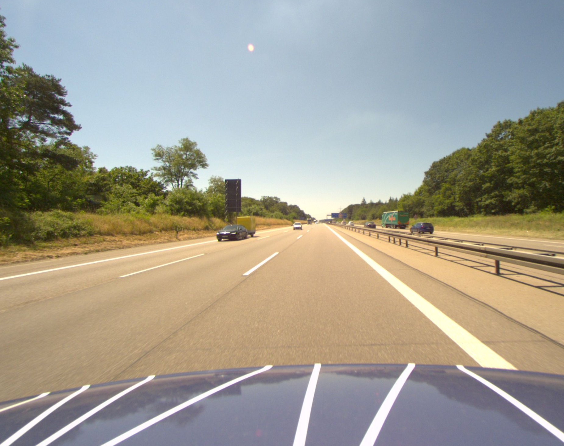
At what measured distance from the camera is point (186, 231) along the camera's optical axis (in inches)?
1303

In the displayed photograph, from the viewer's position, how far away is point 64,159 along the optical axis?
28082 mm

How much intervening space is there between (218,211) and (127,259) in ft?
133

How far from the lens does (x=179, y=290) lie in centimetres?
743

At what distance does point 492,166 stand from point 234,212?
57.5 m

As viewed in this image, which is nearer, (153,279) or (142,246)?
(153,279)

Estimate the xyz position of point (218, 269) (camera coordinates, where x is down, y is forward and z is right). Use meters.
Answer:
(1.70, 10.44, -2.18)

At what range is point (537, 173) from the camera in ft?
135

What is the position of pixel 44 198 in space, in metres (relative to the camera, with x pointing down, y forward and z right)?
(-1.88, 24.40, -18.15)

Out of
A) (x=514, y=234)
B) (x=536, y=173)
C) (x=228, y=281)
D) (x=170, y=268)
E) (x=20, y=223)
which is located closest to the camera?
(x=228, y=281)

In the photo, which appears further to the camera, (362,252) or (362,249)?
(362,249)

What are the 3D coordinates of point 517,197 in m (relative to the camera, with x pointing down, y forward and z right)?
(-4.94, 47.61, 45.36)

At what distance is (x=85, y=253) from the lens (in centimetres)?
1780

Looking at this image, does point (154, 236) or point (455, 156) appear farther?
point (455, 156)

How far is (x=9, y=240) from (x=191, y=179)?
45.0 m

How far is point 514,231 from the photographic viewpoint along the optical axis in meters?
31.5

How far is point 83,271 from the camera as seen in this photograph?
11733mm

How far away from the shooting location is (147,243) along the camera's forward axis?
23716 mm

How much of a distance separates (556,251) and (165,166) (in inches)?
2176

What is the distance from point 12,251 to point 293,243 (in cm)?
1499

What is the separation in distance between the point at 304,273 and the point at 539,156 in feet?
173

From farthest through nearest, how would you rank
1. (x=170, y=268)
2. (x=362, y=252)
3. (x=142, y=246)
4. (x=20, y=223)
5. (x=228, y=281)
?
(x=142, y=246)
(x=20, y=223)
(x=362, y=252)
(x=170, y=268)
(x=228, y=281)

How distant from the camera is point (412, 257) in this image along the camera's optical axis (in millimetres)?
11341
